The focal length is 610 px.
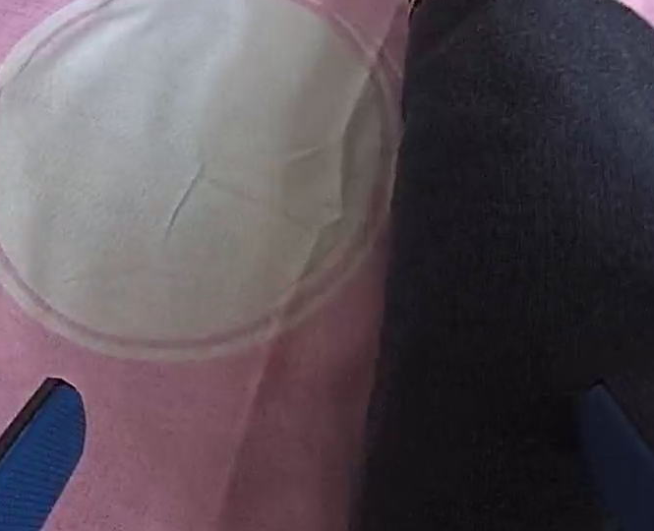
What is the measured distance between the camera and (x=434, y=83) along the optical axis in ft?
0.578

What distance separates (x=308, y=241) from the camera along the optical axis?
0.189m

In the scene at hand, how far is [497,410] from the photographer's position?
121mm

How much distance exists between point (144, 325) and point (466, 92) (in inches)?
4.53

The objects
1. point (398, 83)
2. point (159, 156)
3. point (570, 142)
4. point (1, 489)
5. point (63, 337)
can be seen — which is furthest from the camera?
point (398, 83)

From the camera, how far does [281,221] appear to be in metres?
0.191

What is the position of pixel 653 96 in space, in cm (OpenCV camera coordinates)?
(10.3, -5.1, 16.6)

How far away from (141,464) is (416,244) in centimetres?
9.6

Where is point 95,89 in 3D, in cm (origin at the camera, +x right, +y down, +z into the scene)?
(-8.5, -6.3, 20.4)

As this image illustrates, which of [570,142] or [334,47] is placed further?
[334,47]

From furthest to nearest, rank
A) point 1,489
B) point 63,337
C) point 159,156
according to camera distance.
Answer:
1. point 159,156
2. point 63,337
3. point 1,489

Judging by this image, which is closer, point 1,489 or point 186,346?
point 1,489

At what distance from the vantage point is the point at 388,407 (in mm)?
137

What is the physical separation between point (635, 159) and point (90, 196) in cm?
16.6

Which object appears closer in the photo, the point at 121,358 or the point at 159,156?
the point at 121,358

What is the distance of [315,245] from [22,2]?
16.6 centimetres

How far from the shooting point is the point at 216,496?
0.155 meters

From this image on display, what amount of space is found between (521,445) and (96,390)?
4.54 inches

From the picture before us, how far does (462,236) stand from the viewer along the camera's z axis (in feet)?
0.470

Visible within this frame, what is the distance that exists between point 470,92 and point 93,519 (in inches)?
6.25

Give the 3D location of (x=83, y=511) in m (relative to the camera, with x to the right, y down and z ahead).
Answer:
(-0.067, 0.069, 0.148)

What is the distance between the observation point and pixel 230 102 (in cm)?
20.8

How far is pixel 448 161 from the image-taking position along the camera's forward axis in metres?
0.157
